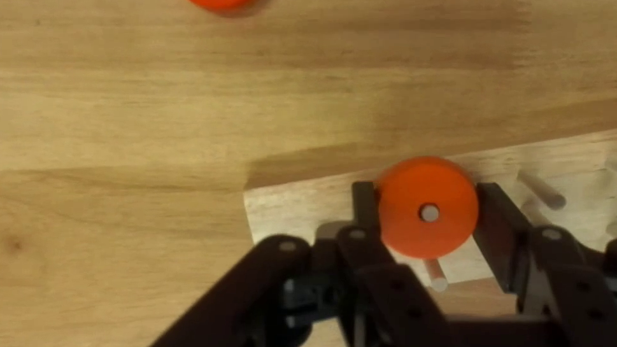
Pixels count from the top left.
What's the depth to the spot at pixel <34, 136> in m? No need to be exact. 0.19 metres.
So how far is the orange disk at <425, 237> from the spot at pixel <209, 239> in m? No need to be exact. 0.09 metres.
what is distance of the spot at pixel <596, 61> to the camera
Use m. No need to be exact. 0.17 metres.
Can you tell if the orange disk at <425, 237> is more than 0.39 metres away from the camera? No.
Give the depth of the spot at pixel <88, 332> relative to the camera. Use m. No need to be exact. 0.21 metres.
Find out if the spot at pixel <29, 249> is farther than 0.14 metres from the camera Yes.
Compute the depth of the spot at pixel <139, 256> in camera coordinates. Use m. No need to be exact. 0.20 metres.
